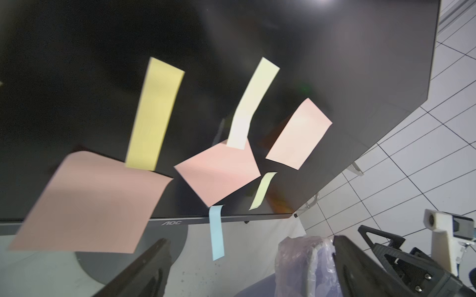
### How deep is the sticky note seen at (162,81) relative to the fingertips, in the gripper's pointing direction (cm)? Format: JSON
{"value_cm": 5.4}

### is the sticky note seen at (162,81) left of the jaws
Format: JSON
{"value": true}

